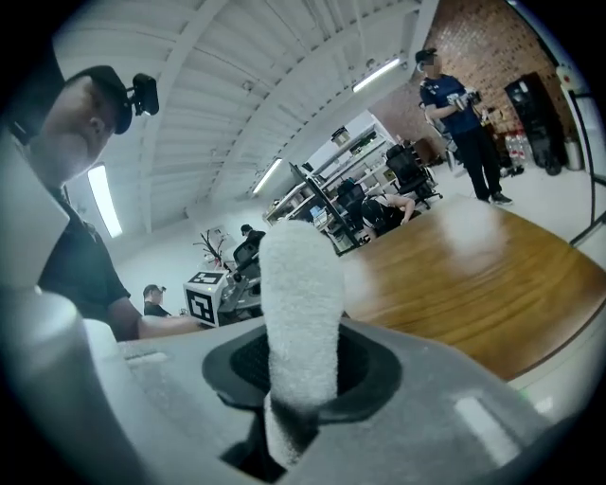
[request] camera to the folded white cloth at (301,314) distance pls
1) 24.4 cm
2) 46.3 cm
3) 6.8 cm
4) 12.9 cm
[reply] 3
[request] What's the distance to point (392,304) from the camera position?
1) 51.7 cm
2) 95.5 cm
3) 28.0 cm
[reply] 3
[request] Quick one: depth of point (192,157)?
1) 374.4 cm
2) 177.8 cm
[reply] 2
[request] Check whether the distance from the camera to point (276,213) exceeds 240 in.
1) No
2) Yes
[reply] 1
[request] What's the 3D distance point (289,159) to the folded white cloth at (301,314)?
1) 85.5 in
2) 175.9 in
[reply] 2
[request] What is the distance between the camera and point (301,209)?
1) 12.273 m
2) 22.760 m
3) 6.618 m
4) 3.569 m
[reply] 4
